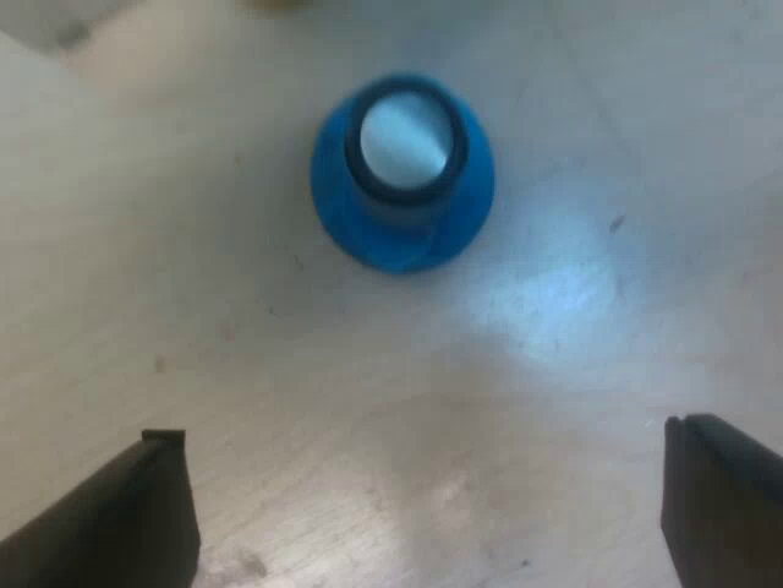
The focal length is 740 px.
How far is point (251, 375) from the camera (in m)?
0.217
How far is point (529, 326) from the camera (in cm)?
21.7
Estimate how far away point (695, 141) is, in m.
0.214
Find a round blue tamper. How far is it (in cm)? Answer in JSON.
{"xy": [404, 168], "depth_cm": 14.4}
